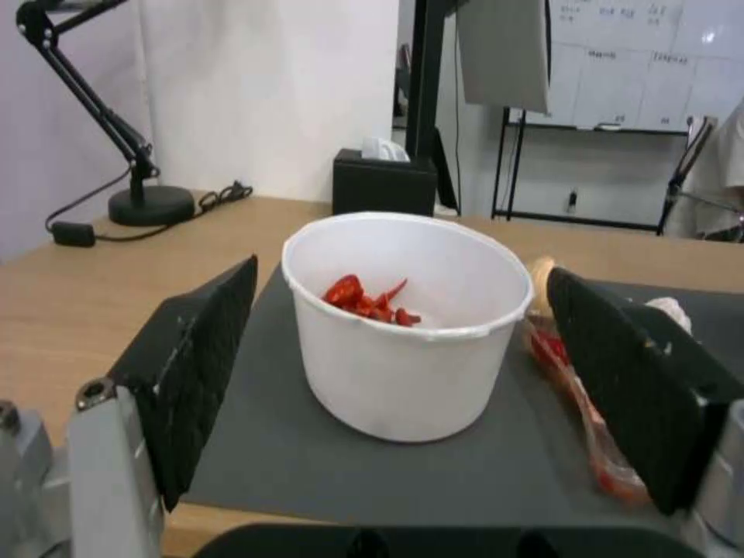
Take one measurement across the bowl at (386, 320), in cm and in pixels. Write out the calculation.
Real size ≈ 21.6 cm
Endpoints: (343, 422), (430, 219)
Apparent size = √((430 - 343)² + (422 - 219)²) = 221 px
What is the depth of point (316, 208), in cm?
80.4
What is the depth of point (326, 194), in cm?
84.0
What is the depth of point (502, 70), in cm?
177.1
